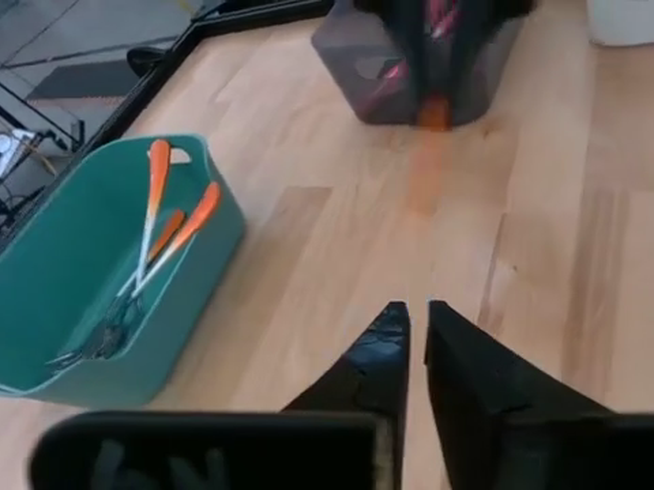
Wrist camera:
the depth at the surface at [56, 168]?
2813 mm
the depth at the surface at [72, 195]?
384 mm
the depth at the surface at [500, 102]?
348 mm
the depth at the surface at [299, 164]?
405 mm
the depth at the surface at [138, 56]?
655 mm
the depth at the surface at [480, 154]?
325 mm
